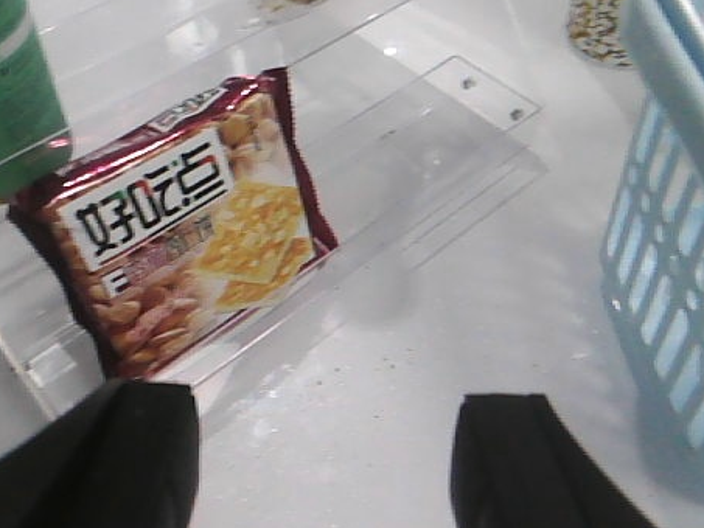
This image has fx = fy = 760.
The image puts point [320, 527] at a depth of 363 mm.
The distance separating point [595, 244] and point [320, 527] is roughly 241 mm.
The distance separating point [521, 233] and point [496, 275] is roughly 38 mm.
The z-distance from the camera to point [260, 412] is 400 mm.
